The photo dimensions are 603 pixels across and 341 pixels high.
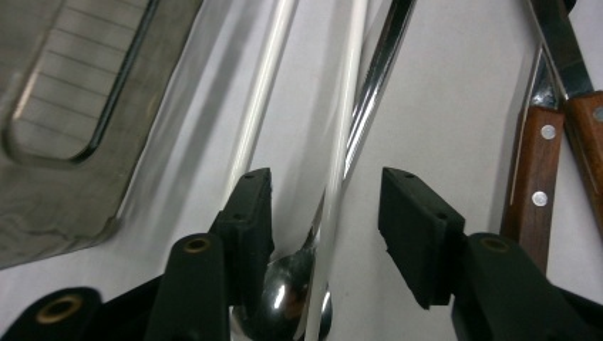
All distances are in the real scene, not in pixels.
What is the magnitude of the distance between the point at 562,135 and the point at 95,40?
17.4 cm

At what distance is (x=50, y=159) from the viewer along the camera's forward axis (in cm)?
8.3

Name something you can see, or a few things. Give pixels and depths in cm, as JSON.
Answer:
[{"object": "thin white stick", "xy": [344, 135], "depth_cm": 13.1}, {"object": "metal spoon", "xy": [285, 303], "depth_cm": 11.1}]

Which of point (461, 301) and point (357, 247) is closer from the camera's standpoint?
point (461, 301)

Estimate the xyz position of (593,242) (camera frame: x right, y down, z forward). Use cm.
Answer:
(12.1, 3.0, 12.7)

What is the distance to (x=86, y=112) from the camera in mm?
90

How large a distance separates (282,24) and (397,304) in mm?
129

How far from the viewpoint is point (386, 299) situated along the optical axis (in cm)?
12.6

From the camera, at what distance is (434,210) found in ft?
0.235

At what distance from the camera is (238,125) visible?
0.131 meters

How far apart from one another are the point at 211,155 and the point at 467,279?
103 mm

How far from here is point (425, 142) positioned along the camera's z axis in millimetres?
131

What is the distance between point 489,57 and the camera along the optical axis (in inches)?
5.28

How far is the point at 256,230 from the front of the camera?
0.075 m

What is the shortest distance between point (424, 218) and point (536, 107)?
0.301ft

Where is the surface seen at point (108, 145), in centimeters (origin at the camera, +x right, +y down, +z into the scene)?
(-6.6, -0.9, 10.5)

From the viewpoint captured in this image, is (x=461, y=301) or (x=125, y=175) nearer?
(x=461, y=301)
